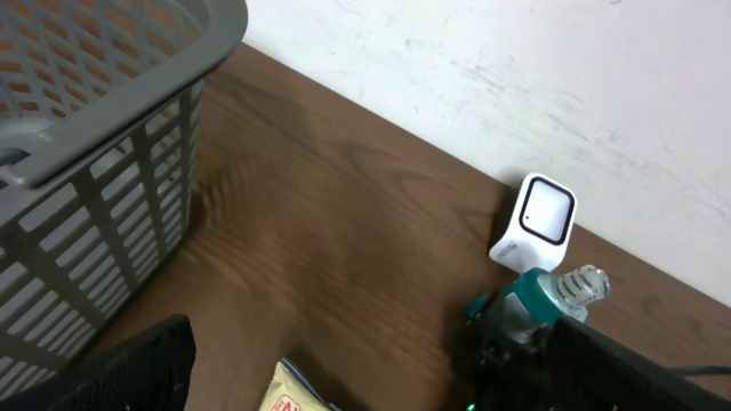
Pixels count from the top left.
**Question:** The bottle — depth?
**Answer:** Depth: 36.1 cm.

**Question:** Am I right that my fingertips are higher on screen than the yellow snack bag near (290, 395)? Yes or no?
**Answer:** Yes.

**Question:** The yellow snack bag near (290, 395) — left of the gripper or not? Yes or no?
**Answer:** Yes

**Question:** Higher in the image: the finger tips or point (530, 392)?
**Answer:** In the image, the finger tips appear higher than point (530, 392).

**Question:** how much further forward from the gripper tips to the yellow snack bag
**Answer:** About 14.4 cm.

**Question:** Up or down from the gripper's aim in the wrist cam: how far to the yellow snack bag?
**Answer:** That's 21.6 cm down, gripper frame.

